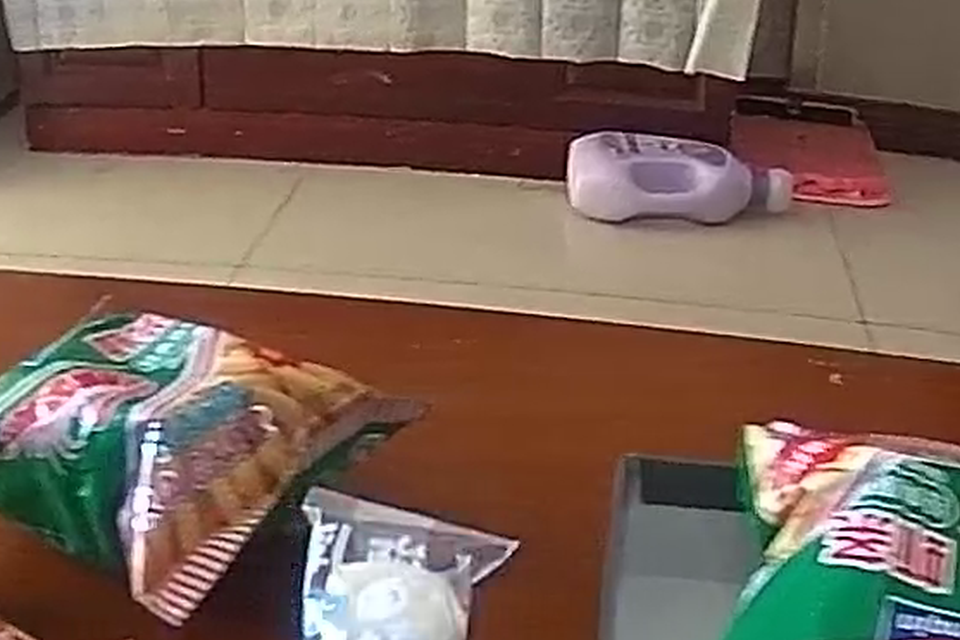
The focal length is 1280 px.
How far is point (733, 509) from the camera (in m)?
0.36
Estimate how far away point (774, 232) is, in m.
1.80
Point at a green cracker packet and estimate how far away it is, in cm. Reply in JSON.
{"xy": [140, 442], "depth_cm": 34.4}
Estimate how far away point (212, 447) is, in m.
0.35
